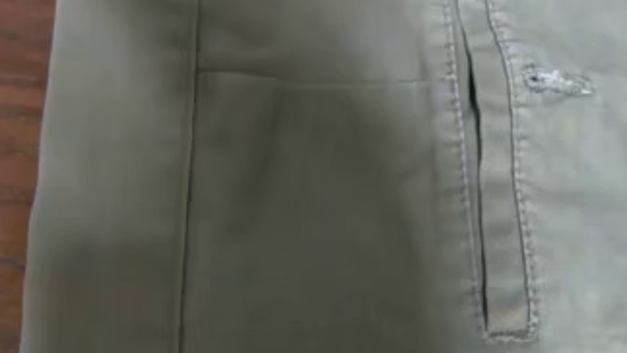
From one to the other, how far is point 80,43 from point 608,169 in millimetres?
141

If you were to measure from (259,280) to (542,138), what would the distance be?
8.2cm

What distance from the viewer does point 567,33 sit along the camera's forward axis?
6.95 inches

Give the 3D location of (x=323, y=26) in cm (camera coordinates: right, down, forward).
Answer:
(0.3, -3.9, 16.8)

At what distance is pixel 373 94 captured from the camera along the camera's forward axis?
164mm

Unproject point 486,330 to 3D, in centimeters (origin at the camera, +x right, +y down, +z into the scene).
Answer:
(4.2, 3.7, 14.8)

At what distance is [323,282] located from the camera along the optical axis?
149 mm

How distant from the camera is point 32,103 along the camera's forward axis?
15.9 cm

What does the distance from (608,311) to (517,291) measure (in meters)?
0.025

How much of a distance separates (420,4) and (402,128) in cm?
3.6

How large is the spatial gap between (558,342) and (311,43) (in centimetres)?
9.8

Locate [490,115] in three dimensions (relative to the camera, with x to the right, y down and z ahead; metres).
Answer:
(0.046, -0.016, 0.163)

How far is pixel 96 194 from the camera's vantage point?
149mm

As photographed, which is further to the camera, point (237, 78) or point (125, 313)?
point (237, 78)

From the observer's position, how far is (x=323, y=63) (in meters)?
0.166

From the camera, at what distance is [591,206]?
161mm

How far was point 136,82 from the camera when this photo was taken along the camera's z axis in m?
0.158

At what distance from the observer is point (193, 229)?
14.9 centimetres

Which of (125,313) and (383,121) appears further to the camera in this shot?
(383,121)

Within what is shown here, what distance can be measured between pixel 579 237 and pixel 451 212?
3.5 centimetres
